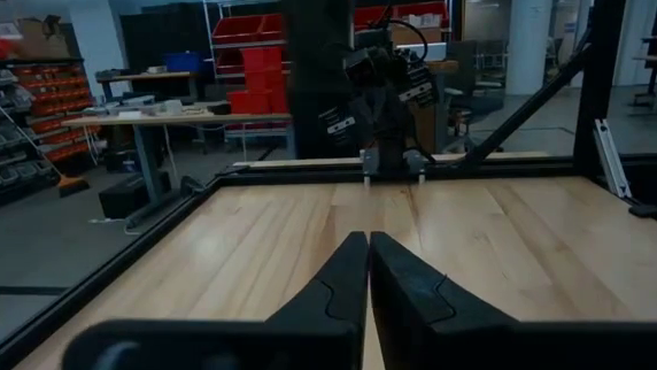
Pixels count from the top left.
Question: Along the viewing direction, how far away is point <449, 67>?
Answer: about 2.39 m

Question: Report the depth value at point <186, 92>.
Answer: about 3.68 m

Question: Can you tell me which is farther away, point <304, 162> or point <160, 133>?
Answer: point <160, 133>

Question: Looking at this photo, what's the depth of point <226, 146>?
Answer: about 4.23 m

Question: what depth is point <472, 314> at
Answer: about 0.06 m

